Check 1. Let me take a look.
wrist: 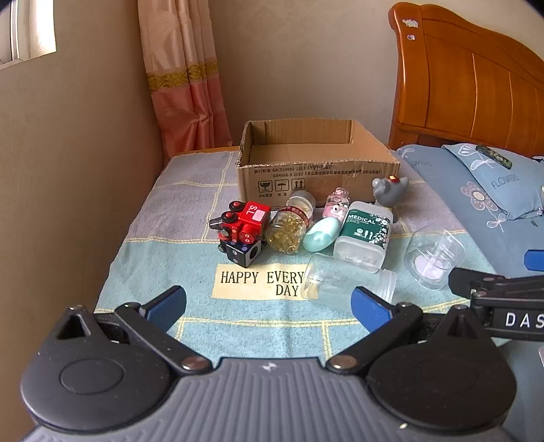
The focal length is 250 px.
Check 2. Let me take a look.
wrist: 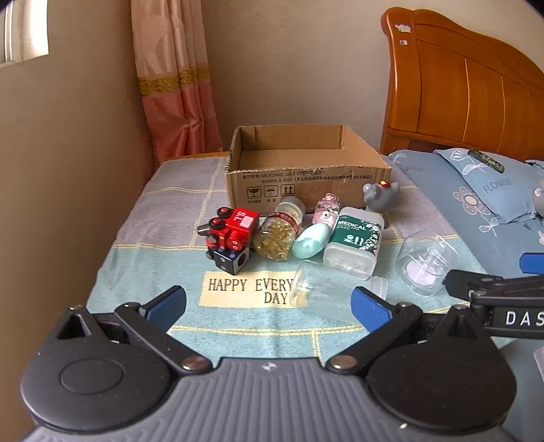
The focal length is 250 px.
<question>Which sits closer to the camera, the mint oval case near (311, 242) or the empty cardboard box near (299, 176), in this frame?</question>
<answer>mint oval case</answer>
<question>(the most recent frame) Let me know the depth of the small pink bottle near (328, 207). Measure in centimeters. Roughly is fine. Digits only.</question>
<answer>34</answer>
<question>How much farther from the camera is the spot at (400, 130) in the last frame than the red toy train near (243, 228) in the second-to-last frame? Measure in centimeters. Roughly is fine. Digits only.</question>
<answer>53</answer>
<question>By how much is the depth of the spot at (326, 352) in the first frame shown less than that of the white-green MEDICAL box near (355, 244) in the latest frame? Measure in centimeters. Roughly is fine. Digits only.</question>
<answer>6</answer>
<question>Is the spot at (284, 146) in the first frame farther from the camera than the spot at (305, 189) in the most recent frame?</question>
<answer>yes</answer>
